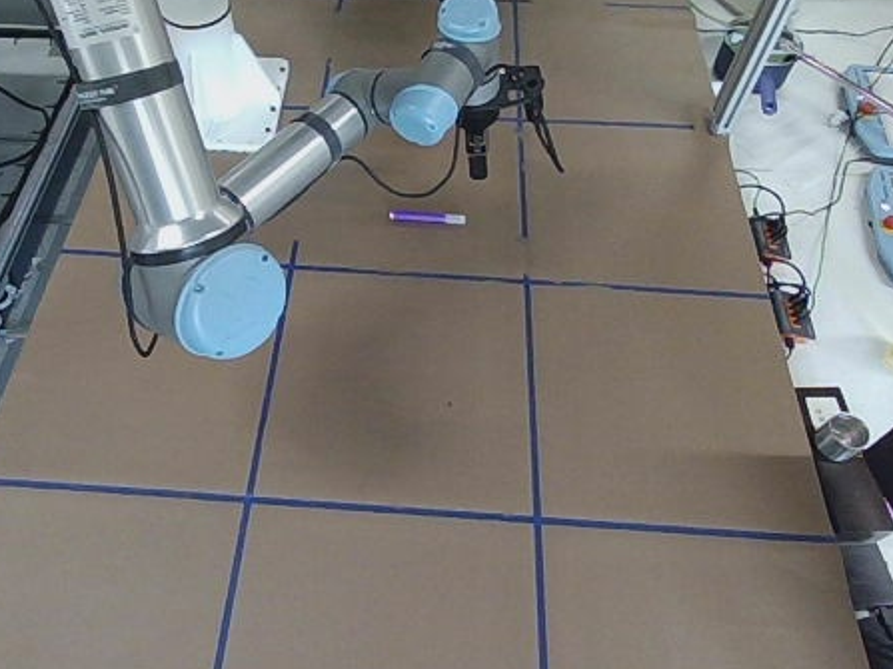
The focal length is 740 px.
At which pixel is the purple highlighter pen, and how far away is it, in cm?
(396, 214), 131.5 cm
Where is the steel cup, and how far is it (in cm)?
(842, 438), 108.4 cm
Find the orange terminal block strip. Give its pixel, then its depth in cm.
(790, 304), 129.5 cm
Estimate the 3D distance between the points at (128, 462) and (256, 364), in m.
0.232
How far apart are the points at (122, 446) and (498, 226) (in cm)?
71.4
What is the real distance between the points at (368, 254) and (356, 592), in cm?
55.3
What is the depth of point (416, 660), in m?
0.909
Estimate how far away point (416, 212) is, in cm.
131.9
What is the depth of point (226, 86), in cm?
139.8
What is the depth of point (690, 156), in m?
1.405
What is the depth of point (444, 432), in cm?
108.0
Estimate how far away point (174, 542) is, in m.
0.988
